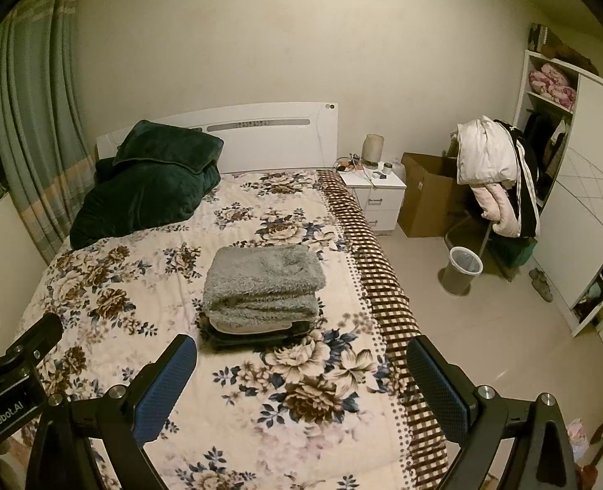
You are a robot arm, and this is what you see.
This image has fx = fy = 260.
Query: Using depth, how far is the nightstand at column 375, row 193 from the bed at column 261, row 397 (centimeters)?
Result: 142.8 centimeters
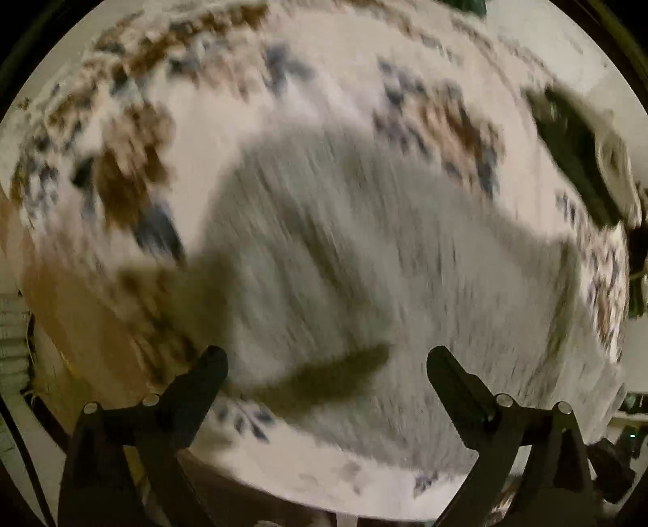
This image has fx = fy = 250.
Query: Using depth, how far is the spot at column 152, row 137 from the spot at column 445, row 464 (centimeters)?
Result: 41.6 centimeters
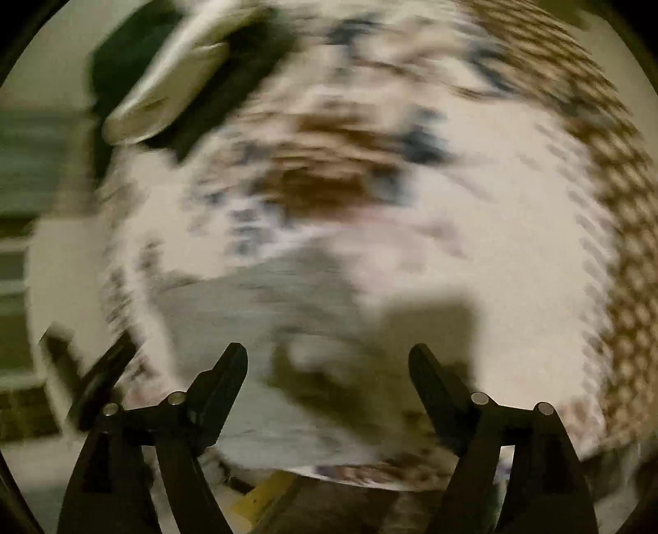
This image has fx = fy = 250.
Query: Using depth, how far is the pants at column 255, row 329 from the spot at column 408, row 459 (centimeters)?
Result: 18.4 centimeters
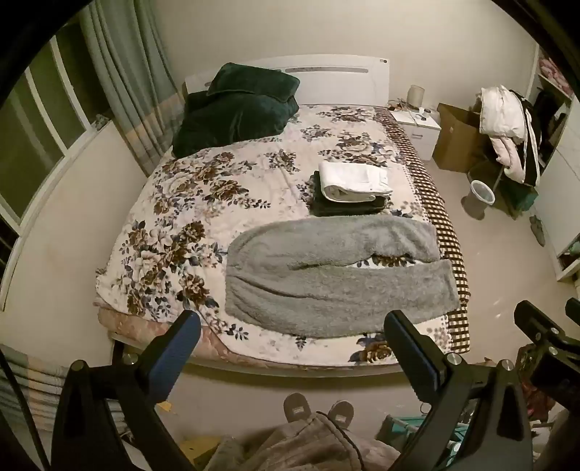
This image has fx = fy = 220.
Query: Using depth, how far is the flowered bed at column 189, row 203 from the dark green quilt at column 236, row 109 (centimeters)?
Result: 72.8 centimeters
